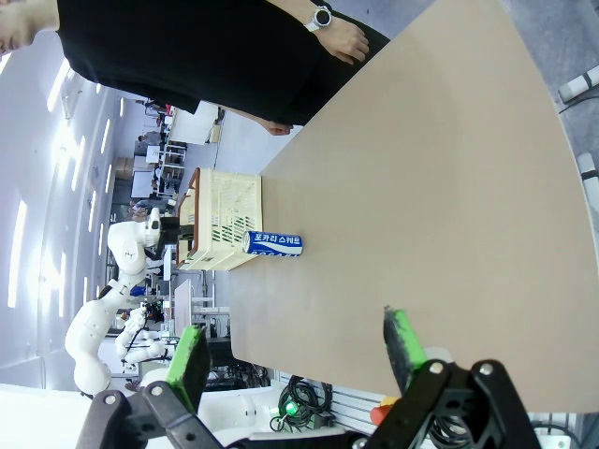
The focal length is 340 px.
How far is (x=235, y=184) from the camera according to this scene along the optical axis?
90.6cm

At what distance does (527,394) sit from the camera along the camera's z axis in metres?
0.30

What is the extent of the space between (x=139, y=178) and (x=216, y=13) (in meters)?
5.05

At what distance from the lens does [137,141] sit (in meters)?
5.00

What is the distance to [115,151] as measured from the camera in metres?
4.96

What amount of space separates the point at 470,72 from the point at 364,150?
9.71 inches

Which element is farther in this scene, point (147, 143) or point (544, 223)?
point (147, 143)

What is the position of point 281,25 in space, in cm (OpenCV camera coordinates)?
(-2.8, -44.7, 63.5)

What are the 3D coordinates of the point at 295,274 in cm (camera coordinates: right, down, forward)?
(0.2, 9.3, 80.5)

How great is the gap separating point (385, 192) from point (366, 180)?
57 millimetres

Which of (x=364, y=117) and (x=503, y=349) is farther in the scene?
(x=364, y=117)

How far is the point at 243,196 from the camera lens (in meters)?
0.91

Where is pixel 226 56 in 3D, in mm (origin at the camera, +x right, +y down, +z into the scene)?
(-144, -377, 644)

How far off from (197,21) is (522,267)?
0.69 meters

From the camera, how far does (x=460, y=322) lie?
0.41 meters

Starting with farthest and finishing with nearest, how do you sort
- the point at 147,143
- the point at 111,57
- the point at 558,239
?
the point at 147,143
the point at 111,57
the point at 558,239

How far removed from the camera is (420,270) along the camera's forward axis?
1.549 ft

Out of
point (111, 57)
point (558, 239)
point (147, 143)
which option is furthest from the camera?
point (147, 143)

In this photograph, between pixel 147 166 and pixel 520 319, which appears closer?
pixel 520 319

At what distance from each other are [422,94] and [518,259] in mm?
282

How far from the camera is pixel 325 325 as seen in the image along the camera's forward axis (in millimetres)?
677

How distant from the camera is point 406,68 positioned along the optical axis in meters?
0.50

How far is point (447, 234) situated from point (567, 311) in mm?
196
